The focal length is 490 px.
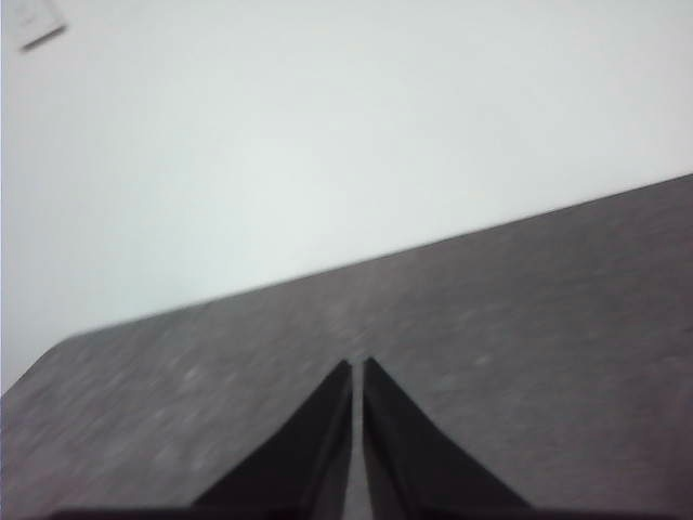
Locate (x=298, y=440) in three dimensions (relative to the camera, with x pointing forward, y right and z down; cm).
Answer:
(8.3, -1.0, 3.1)

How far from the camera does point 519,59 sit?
0.612 m

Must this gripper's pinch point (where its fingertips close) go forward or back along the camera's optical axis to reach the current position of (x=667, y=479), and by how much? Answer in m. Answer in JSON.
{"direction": "forward", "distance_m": 0.217}

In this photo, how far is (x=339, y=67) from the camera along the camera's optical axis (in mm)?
652

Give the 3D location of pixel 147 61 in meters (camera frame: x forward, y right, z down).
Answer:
(0.690, -0.291, -0.277)

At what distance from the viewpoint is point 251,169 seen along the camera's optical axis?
2.439 ft

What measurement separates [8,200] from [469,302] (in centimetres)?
78.9

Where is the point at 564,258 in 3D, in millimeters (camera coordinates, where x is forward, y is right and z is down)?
(594, 254, 0)

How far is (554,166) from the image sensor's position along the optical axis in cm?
67.0

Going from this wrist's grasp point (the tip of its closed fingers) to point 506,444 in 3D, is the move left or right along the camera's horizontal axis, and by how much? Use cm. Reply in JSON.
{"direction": "right", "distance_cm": 12.5}

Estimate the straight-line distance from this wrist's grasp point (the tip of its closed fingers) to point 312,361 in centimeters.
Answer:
49.3

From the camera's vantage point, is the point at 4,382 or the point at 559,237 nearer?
the point at 559,237

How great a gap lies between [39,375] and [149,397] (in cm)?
32.9

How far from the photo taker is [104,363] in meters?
0.807

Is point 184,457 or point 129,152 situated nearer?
point 184,457

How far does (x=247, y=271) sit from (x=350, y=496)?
0.485 m

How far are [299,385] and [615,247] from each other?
404 mm

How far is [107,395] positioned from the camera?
0.714 m

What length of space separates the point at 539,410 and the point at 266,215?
1.653 feet

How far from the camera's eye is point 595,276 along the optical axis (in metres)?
0.546

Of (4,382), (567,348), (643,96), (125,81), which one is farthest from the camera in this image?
(4,382)

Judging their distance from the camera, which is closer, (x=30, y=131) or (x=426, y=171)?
(x=426, y=171)

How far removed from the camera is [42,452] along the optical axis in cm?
65.3

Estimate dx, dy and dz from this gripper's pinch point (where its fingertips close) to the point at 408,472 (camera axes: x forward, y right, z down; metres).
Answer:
(-0.050, 0.007, 0.003)

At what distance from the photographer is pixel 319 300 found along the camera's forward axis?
0.721 meters

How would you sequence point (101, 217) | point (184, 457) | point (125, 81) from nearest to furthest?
point (184, 457) → point (125, 81) → point (101, 217)

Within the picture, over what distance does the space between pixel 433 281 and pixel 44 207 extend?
2.191 feet
